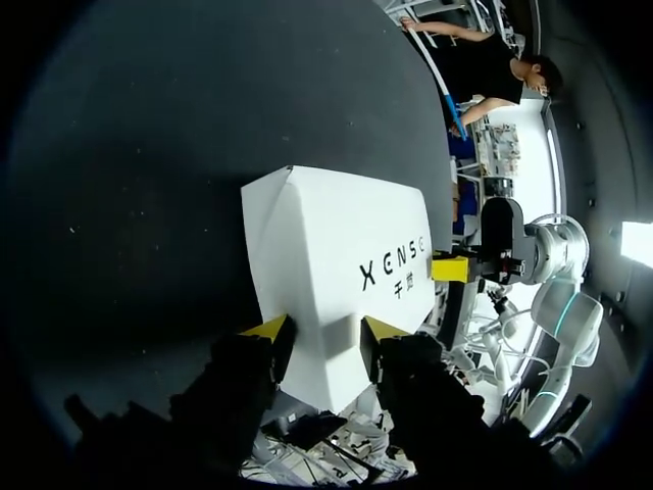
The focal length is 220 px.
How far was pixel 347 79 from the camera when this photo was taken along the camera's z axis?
0.185 meters

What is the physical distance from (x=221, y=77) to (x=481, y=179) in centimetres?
450.8

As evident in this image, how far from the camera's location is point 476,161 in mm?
3234

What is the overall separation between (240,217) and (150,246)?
0.057 metres

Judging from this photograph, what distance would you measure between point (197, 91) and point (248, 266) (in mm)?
116

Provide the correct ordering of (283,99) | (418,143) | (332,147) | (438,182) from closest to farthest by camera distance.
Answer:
(283,99), (332,147), (418,143), (438,182)

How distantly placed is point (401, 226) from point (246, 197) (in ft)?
0.400

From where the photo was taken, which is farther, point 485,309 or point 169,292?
point 485,309

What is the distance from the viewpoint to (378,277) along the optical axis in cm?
12.8

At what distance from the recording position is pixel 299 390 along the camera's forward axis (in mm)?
104

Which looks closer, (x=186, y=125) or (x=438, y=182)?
(x=186, y=125)

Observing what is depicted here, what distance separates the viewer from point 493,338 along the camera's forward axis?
0.949m

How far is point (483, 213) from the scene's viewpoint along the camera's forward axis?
252 millimetres

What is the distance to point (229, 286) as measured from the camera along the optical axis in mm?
118

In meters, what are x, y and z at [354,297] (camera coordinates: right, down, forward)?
(0.014, 0.030, 0.110)

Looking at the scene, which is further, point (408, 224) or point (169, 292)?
point (408, 224)

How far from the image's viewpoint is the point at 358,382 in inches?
4.30

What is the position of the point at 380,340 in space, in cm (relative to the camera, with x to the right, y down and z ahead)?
(2.1, 4.1, 7.9)

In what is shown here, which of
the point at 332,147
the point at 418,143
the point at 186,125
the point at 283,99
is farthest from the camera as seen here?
the point at 418,143

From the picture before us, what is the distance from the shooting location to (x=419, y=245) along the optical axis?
20.1cm

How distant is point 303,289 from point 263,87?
5.42 inches

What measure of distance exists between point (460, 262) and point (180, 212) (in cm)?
23.5

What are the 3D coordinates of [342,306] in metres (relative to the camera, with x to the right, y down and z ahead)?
(0.007, 0.033, 0.102)
